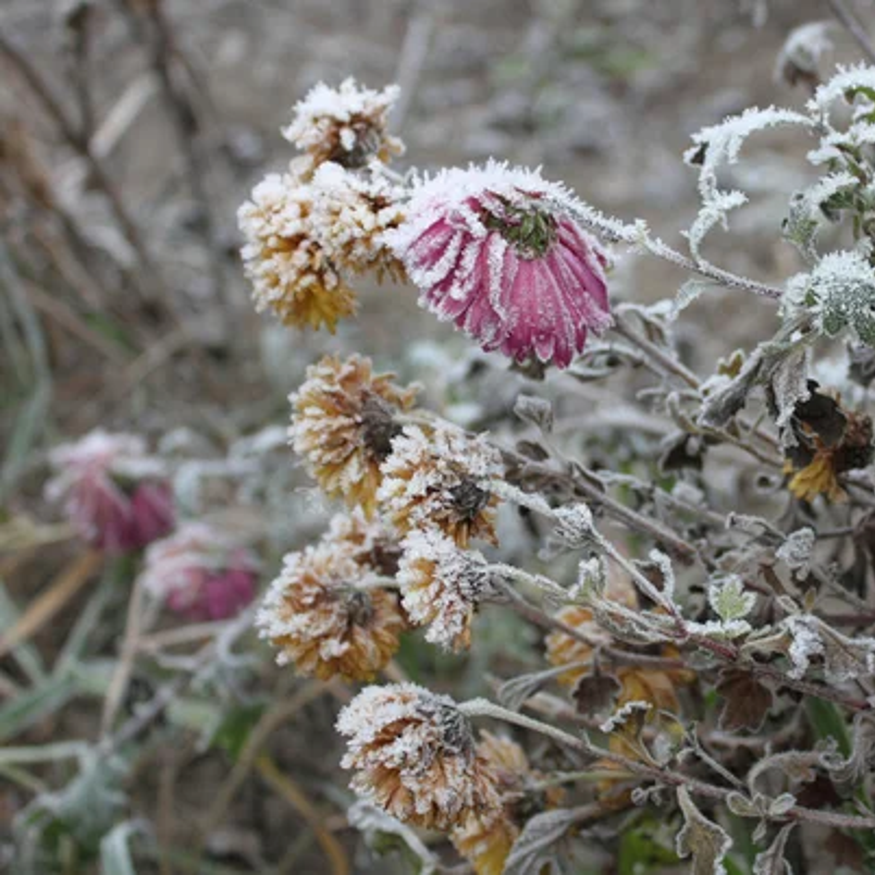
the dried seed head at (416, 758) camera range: 0.41 m
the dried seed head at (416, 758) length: 0.04 m
